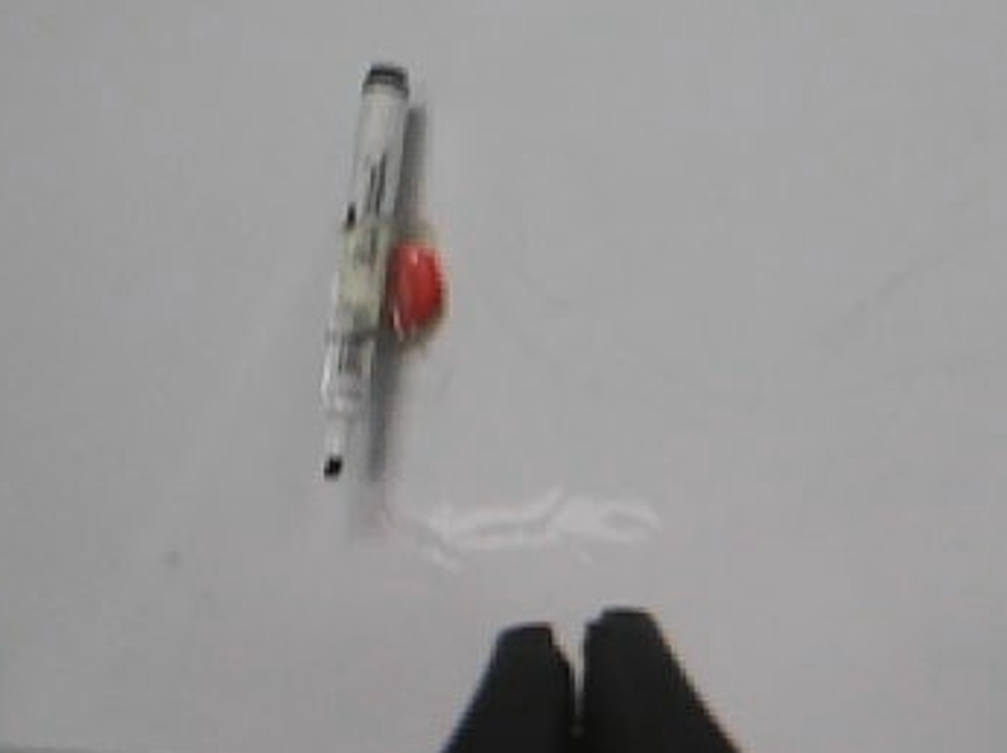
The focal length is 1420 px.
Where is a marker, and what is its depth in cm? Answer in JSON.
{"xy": [383, 89], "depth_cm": 46.2}
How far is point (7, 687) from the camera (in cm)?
54.6
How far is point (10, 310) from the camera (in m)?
0.571
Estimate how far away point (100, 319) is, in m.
0.543
